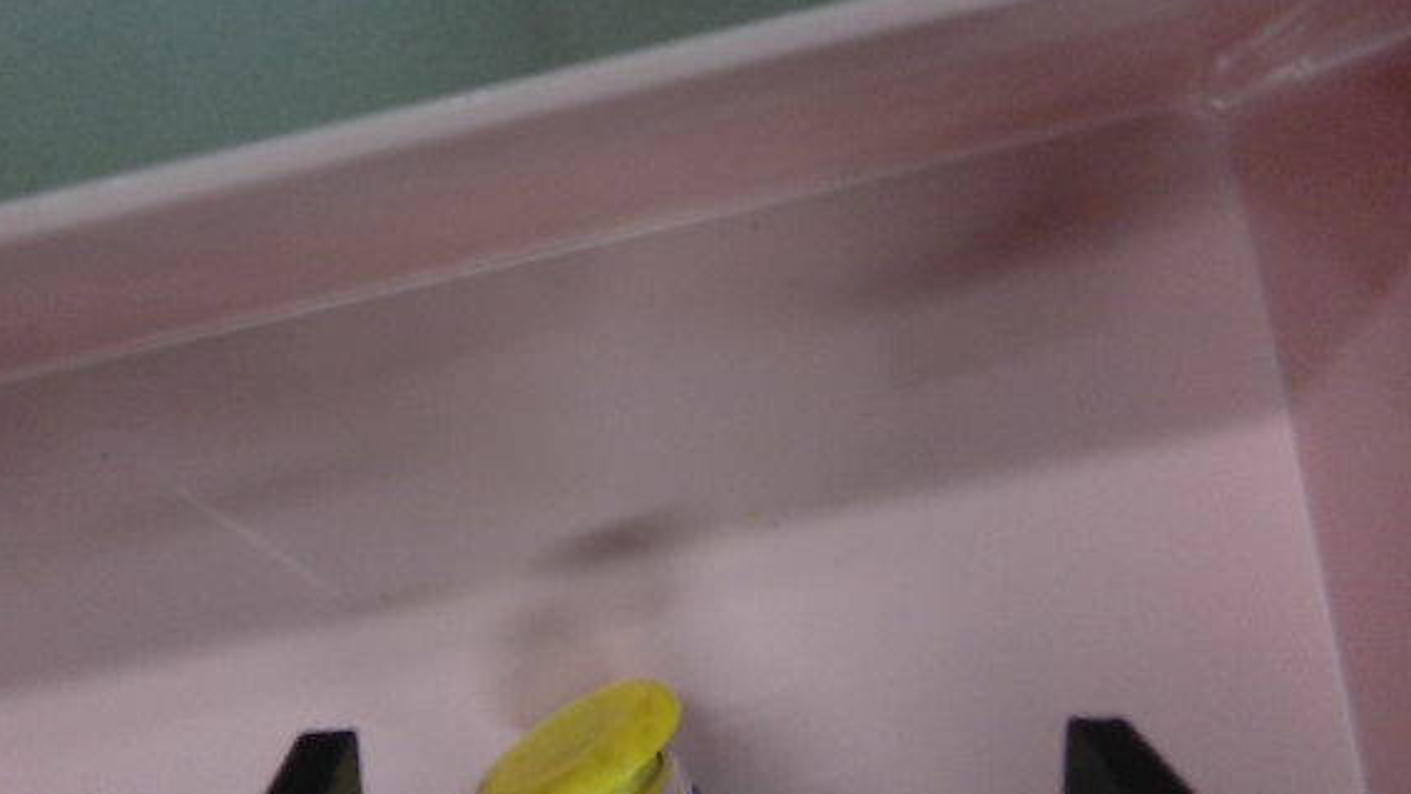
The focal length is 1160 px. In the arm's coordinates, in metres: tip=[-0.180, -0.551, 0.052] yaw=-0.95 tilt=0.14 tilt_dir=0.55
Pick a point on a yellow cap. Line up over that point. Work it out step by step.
Yellow cap: pixel (583, 770)
Spot straight below the gripper: (685, 661)
Gap right in the image ~ -0.018 m
Gap up in the image ~ -0.009 m
Image right, in the arm's axes = (cos(yaw), sin(yaw)) = (cos(-0.95), sin(-0.95)) = (0.582, -0.813)
Image up, in the arm's axes = (-sin(yaw), cos(yaw)) = (0.813, 0.582)
Move = gap right * image right + gap up * image up = -0.018 * (0.582, -0.813) + (-0.009) * (0.813, 0.582) = (-0.018, 0.009) m
Target = tip + move = (-0.180, -0.551) + (-0.018, 0.009) = (-0.198, -0.542) m
Length of the move = sqrt((-0.018)**2 + 0.009**2) = 0.02012 m
Already lined up (within 0.02 m)? 0.02012 >= 0.02, so no
